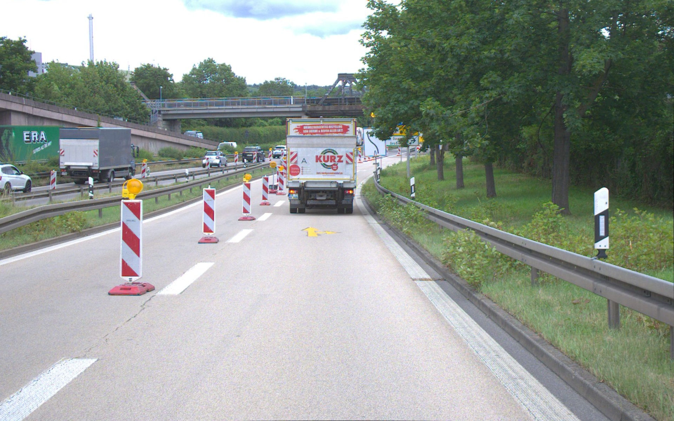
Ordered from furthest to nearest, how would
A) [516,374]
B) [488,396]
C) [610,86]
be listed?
1. [610,86]
2. [516,374]
3. [488,396]

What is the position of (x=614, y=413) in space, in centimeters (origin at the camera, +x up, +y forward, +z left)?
(-134, 782, -182)

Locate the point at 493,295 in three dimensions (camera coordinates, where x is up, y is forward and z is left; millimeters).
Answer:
(-1089, 14747, -1949)

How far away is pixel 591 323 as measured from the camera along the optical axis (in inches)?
441

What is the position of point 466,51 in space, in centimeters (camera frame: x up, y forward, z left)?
(369, 2888, -317)

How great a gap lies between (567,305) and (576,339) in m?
2.48

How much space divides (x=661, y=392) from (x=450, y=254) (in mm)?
13006

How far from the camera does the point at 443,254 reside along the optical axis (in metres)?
21.5

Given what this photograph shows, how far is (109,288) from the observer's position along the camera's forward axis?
55.6ft

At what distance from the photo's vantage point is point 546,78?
28.9 meters

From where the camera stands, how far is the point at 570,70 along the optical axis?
30.6 meters

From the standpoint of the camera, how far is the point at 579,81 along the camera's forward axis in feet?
93.0

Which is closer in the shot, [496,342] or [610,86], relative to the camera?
[496,342]

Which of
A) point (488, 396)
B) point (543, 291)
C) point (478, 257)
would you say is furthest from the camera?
point (478, 257)

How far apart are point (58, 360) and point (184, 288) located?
6.75 metres

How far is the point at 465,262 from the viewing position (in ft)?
59.9

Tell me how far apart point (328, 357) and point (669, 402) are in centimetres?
392

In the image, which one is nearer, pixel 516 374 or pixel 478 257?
pixel 516 374

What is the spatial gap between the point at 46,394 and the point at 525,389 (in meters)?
3.58

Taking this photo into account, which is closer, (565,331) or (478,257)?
(565,331)

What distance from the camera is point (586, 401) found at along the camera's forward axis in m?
8.58

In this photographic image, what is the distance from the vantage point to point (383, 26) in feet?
144

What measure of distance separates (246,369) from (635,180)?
108 feet
